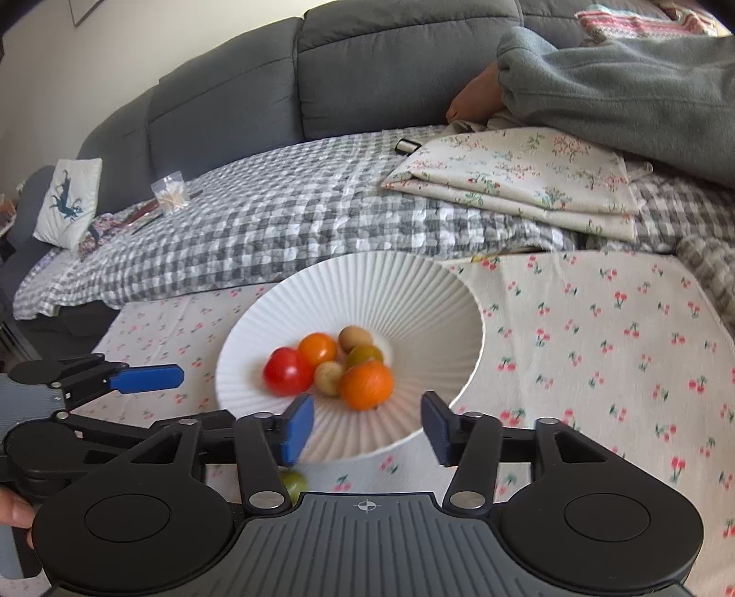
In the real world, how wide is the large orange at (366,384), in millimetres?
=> 38 millimetres.
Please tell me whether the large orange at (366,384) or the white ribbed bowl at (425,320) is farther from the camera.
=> The white ribbed bowl.
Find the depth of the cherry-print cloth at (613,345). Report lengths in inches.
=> 8.8 inches.
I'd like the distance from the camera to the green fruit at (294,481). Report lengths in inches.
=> 8.0 inches.
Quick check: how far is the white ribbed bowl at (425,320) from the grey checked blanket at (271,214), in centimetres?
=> 27.5 centimetres.
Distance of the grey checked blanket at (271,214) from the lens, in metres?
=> 0.434 metres.
